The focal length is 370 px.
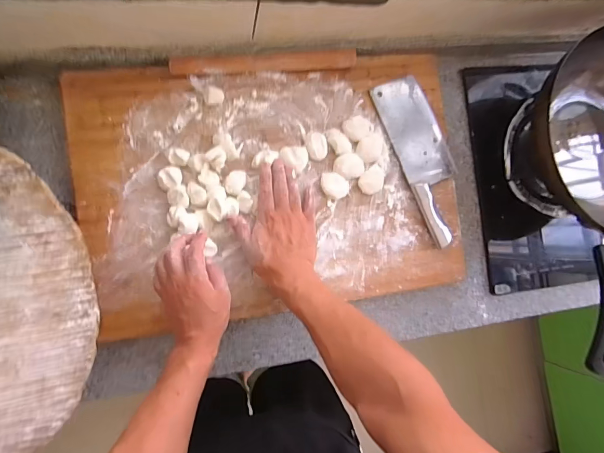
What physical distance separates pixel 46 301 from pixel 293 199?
340 mm

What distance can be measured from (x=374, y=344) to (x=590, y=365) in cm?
31.9

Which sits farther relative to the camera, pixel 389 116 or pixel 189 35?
pixel 389 116

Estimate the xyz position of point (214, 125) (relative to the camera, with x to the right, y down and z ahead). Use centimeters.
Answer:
(-13.2, -15.3, 54.9)

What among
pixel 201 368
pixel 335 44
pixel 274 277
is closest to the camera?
pixel 201 368

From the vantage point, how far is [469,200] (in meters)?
0.663

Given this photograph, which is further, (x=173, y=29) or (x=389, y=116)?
(x=389, y=116)

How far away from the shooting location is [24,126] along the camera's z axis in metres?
0.518

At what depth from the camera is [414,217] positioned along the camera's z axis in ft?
2.002

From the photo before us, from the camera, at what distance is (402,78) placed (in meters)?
0.619

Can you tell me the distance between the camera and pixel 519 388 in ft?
5.223

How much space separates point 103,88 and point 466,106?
0.600 meters

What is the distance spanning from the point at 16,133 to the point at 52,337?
313 millimetres

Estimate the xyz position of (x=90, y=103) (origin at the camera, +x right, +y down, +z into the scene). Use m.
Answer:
(-0.303, -0.176, 0.512)

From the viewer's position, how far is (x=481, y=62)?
0.693 meters

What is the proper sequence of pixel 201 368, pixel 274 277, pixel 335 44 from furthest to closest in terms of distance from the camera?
pixel 335 44
pixel 274 277
pixel 201 368

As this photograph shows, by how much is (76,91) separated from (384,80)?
18.62 inches

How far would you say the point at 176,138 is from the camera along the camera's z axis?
53.9cm

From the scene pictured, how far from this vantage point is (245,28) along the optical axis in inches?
21.22

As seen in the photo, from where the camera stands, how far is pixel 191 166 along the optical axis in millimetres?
534

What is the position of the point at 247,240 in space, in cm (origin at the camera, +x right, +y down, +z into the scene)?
(-8.0, 2.0, 52.5)

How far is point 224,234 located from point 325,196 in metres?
0.170

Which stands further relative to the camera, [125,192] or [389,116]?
[389,116]
